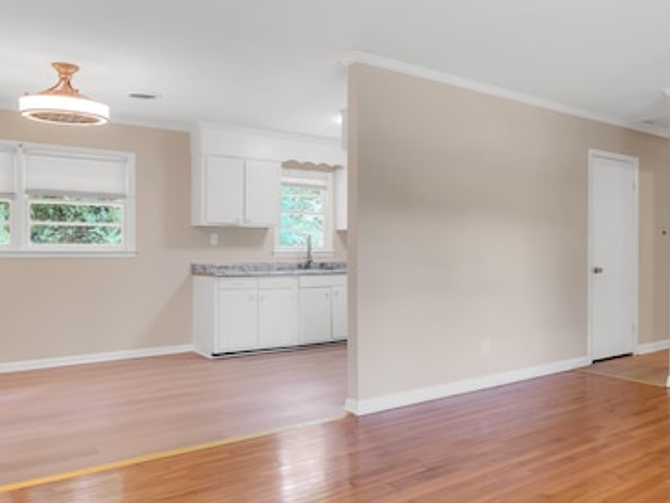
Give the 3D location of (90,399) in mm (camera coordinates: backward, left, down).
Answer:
(-4983, 1850, 1139)

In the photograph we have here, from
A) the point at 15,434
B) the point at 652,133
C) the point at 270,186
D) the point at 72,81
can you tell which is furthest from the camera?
the point at 270,186

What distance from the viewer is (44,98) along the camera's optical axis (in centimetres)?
428

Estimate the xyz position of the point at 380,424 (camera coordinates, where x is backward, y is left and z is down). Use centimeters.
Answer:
(-398, -32, 114)

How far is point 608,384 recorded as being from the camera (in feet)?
15.9

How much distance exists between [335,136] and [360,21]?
155 inches

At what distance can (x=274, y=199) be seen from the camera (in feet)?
23.9

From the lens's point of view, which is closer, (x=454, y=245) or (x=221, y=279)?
(x=454, y=245)

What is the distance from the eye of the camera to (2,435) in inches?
162

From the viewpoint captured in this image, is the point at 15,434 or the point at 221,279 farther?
the point at 221,279

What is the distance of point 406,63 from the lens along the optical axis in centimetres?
430

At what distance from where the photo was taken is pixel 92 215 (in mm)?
6581

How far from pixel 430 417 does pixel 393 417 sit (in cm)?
25

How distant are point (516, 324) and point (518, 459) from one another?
6.56ft

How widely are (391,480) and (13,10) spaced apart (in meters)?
3.31

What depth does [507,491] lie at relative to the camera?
2.85m

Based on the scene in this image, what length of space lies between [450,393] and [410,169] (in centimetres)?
177

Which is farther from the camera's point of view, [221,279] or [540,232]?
[221,279]

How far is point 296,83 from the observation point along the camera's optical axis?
16.5ft

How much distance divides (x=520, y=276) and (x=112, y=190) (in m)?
4.26

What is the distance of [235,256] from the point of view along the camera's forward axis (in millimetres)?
7375

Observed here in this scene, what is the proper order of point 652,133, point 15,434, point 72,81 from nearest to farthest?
point 15,434, point 72,81, point 652,133

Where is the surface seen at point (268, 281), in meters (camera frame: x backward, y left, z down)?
(-6.79, 0.69, 0.33)
